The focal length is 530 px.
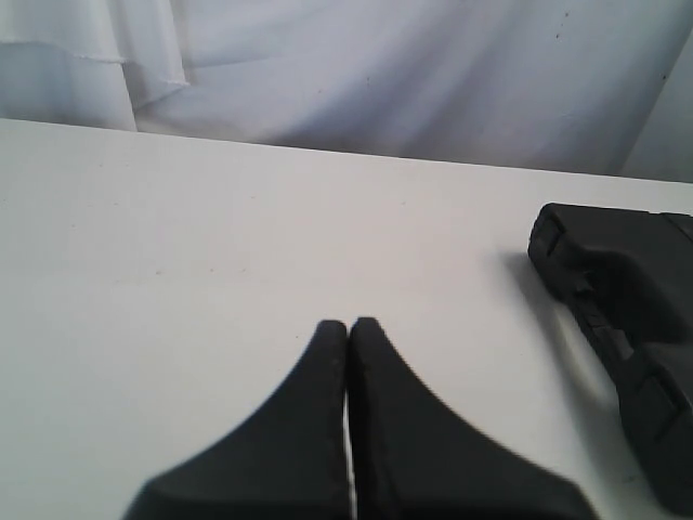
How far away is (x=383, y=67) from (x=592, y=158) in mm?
391

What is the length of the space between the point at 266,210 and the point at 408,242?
0.148 metres

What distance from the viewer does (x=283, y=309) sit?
1.356 feet

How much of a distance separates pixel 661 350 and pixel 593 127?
2.097 ft

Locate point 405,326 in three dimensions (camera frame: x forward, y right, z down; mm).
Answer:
(408, 46, 69)

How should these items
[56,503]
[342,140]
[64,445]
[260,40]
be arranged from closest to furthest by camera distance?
[56,503]
[64,445]
[260,40]
[342,140]

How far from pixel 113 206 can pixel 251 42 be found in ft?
1.223

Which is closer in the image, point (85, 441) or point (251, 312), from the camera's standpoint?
point (85, 441)

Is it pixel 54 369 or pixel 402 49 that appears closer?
pixel 54 369

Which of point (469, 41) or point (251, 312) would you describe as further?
point (469, 41)

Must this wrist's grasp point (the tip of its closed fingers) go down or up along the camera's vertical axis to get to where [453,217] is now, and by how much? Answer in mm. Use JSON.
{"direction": "up", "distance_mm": 52}

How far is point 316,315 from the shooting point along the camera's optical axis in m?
0.409

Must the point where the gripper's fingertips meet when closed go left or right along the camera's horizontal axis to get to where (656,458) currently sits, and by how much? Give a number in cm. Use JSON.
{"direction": "right", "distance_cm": 17.0}

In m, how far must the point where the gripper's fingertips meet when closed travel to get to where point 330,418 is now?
0.045

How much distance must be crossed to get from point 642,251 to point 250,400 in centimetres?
32.1

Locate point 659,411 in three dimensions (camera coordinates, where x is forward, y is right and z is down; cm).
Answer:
(29.7, 17.4, 9.7)

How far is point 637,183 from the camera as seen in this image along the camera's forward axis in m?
0.677

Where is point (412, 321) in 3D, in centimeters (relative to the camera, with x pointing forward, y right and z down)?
(41.3, 5.2, 6.6)

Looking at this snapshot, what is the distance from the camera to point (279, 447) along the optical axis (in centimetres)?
6.6

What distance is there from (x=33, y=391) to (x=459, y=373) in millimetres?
274

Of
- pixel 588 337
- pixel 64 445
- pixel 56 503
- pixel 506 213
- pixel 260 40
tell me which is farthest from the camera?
pixel 260 40

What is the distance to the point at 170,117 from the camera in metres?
0.856

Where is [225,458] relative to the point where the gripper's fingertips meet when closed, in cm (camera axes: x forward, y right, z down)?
(-5.7, -1.6, -0.6)

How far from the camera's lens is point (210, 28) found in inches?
30.47

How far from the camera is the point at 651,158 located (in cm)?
88.2

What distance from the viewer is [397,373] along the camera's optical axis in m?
0.090

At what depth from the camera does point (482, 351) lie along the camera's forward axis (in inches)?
15.40
